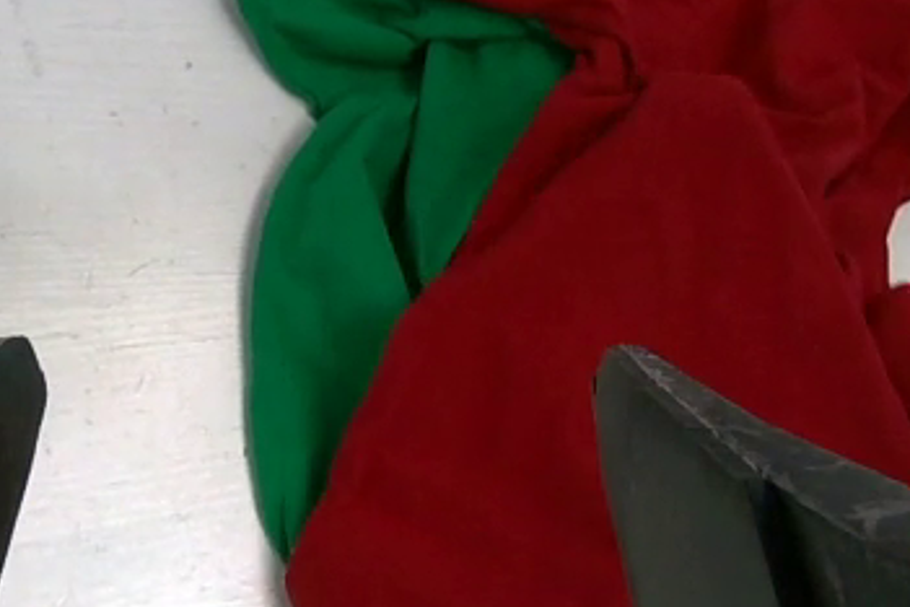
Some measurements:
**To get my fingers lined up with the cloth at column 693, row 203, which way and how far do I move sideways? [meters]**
It comes to 0.125m to the right.

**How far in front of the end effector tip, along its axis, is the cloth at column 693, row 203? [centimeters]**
About 15.8cm, forward only.

